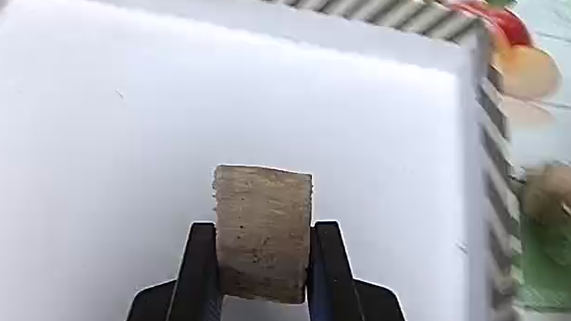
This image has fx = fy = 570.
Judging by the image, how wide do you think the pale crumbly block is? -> 1.8 centimeters
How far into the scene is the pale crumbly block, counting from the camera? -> 11.0 centimeters
